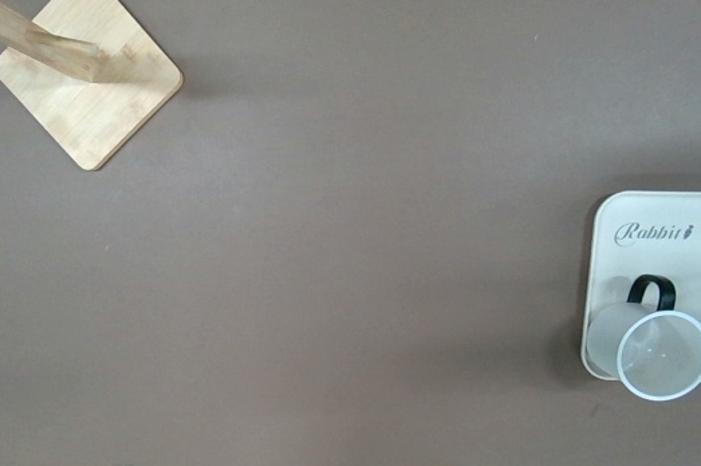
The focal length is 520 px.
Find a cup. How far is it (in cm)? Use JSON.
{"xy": [656, 350], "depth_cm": 59.1}
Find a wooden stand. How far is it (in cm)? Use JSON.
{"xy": [83, 67], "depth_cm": 55.5}
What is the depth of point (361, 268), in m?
0.62
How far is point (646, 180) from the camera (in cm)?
58.7
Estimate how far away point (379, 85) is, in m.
0.58
